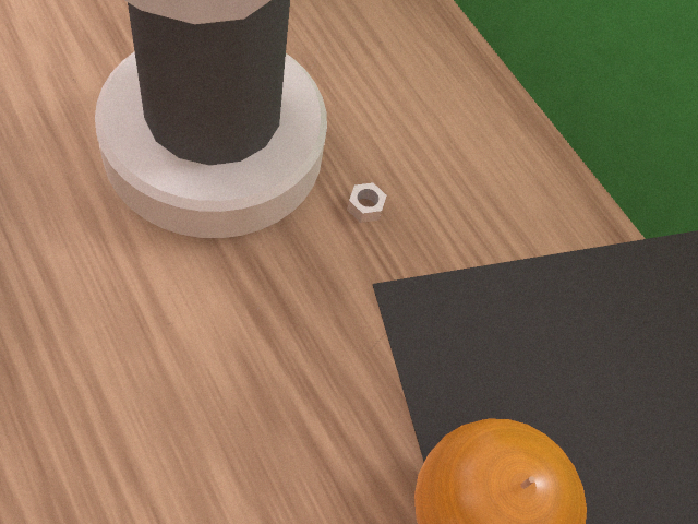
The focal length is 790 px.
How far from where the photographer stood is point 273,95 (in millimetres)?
396

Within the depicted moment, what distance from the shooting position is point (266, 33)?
350 millimetres

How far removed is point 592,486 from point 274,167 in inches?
9.02

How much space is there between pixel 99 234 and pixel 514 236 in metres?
0.233

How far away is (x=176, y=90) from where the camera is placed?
36.8 cm

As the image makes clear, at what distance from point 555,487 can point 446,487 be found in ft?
0.144

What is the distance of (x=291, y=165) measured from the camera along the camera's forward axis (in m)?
0.422

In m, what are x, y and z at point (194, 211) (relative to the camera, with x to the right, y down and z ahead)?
(-0.079, -0.026, 0.406)

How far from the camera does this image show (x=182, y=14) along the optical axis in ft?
0.998

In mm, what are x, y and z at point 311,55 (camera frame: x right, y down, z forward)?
(-24, -133, 509)

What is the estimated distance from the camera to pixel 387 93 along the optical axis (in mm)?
502

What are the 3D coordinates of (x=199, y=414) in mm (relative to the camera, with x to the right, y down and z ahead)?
(-73, 74, 386)

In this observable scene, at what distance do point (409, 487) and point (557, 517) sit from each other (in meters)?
0.084

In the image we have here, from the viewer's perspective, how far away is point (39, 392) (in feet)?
1.248

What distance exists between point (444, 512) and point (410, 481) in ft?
0.198

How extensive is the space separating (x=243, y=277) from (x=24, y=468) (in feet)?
0.464

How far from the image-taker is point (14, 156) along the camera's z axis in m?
0.443

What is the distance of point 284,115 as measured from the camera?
1.436 feet
